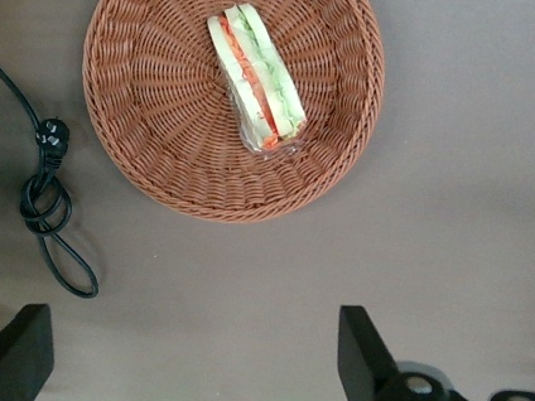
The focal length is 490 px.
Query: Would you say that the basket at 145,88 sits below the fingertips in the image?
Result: No.
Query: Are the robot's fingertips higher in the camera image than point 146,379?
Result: Yes.
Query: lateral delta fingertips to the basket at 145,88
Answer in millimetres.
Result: Left: 82 millimetres.
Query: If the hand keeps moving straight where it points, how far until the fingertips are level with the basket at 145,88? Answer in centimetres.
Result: 37.7 centimetres.
